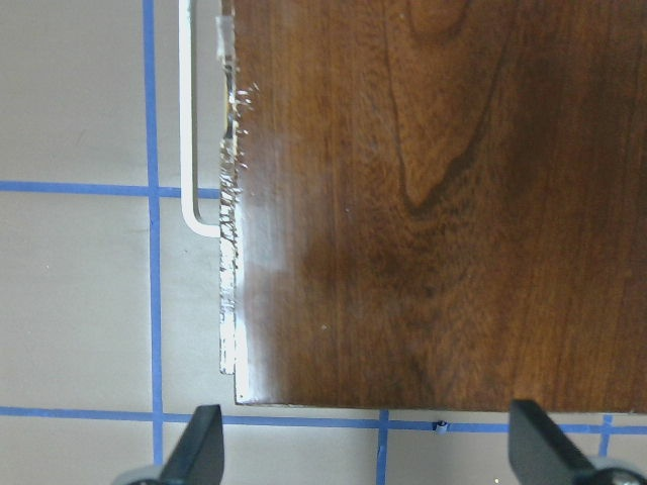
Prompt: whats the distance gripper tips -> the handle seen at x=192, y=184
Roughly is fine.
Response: Estimated at 20 centimetres.

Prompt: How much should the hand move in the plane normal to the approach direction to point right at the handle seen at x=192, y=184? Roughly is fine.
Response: It's 10 centimetres left and 8 centimetres up in the gripper's frame.

